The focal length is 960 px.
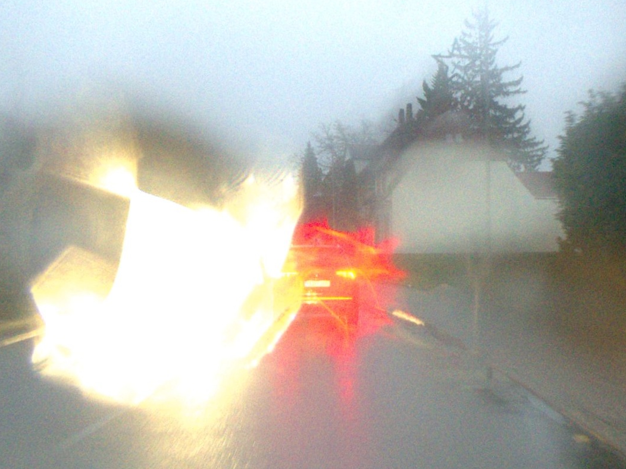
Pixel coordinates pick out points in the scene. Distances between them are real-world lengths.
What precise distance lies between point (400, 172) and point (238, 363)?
1995 inches

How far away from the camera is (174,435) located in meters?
8.23

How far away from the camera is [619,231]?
16.3 metres

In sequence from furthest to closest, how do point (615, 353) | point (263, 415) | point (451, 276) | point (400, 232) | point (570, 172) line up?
point (400, 232), point (451, 276), point (570, 172), point (615, 353), point (263, 415)

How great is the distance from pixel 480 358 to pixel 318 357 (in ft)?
18.5

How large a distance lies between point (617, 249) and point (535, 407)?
9.55 meters

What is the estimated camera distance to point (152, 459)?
24.4ft

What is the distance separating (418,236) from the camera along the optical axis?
6179cm

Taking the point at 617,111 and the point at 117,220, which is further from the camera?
the point at 117,220

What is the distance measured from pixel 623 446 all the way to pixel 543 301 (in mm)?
13918

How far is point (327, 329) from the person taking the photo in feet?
62.6

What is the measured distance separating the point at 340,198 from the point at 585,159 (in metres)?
47.5

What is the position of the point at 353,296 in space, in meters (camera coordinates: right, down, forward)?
(0.80, 1.18, 19.21)

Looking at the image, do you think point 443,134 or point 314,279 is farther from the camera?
point 443,134

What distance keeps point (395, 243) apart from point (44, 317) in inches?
1608

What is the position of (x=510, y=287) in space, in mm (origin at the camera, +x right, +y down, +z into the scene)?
(4879, 1255, 23397)

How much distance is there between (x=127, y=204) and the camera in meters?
69.6

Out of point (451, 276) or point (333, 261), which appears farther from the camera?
point (451, 276)

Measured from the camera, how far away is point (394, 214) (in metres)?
61.9

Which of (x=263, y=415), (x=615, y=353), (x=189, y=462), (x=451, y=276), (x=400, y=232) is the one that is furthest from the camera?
(x=400, y=232)

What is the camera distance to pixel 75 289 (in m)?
33.0

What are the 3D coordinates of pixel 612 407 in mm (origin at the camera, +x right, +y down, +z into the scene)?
(2916, 1606, 9172)

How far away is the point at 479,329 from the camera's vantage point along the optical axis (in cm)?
1809
